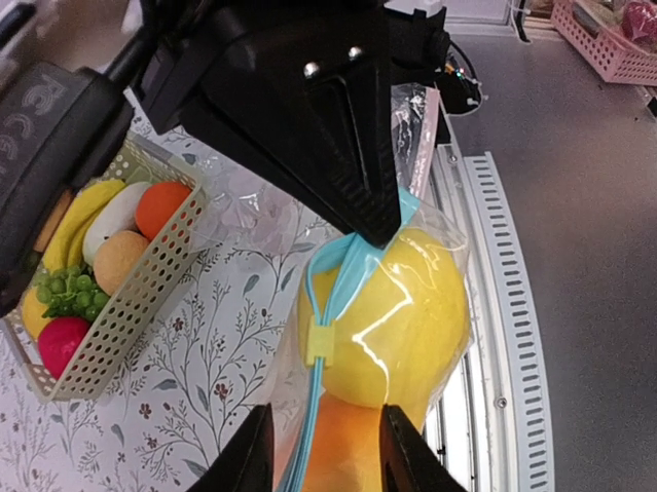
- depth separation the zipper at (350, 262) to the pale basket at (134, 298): 200 mm
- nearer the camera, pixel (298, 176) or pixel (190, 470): pixel (298, 176)
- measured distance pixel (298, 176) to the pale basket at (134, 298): 291 mm
